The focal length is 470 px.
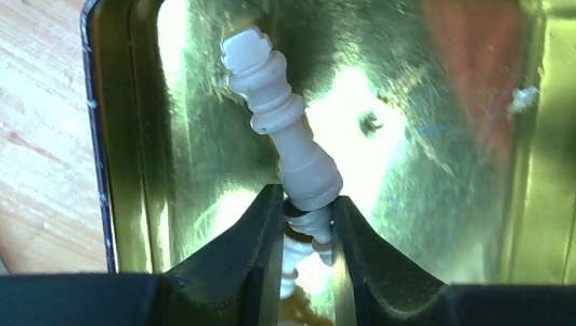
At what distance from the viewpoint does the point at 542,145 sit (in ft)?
0.579

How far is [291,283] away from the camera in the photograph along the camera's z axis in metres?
0.176

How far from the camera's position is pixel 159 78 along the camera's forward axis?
155mm

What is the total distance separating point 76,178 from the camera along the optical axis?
166 millimetres

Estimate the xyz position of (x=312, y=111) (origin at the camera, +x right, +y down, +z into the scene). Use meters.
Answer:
(0.009, -0.018, 0.163)

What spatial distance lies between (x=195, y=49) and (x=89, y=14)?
2.17 inches

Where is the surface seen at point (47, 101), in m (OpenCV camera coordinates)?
(-0.080, -0.021, 0.157)

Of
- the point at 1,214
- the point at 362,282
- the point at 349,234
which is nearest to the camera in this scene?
the point at 362,282

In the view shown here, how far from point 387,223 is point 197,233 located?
0.071 meters

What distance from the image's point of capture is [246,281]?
0.255 ft

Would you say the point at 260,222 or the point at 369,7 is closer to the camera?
the point at 260,222

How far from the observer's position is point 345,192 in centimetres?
17.4

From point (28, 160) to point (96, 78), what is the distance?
0.248 ft

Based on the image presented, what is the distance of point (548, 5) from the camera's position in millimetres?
158

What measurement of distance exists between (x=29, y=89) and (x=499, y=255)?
18.6 centimetres

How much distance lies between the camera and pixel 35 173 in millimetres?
165

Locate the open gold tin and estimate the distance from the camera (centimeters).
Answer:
[536, 151], 17.7 centimeters

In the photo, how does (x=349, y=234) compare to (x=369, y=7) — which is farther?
(x=369, y=7)
